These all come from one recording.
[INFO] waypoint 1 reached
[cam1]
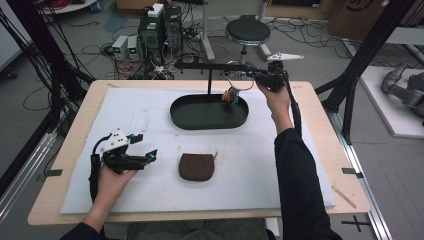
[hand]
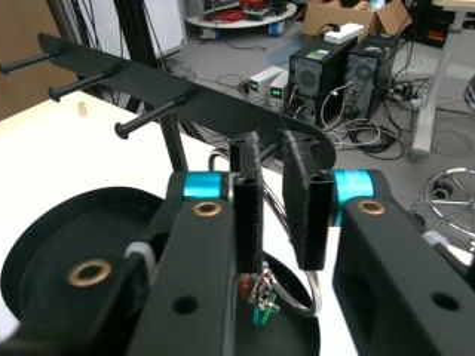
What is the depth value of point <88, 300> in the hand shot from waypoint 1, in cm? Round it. Approx. 5 centimeters
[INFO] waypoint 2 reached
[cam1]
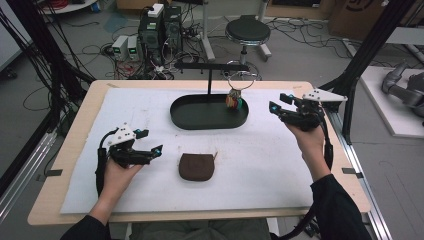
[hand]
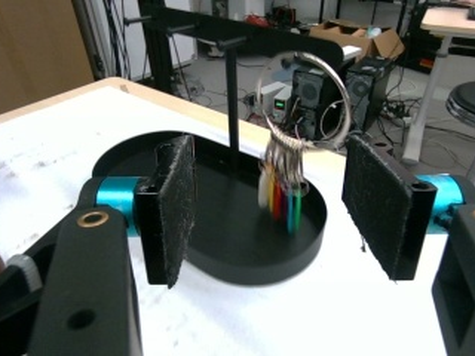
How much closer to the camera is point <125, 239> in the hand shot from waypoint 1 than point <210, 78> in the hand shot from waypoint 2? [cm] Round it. 211 centimeters
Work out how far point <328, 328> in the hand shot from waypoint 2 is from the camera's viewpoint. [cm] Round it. Approx. 26 centimeters
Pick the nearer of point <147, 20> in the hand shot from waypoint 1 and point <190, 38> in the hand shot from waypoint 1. Point <147, 20> in the hand shot from waypoint 1
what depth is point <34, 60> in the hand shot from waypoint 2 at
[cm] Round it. Approx. 167 centimeters
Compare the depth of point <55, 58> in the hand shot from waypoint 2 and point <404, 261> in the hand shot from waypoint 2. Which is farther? Point <55, 58> in the hand shot from waypoint 2
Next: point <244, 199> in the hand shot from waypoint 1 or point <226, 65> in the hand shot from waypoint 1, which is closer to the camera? Point <244, 199> in the hand shot from waypoint 1
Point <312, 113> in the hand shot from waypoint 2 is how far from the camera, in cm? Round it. Approx. 162 centimeters
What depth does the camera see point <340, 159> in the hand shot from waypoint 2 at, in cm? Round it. Approx. 46 centimeters
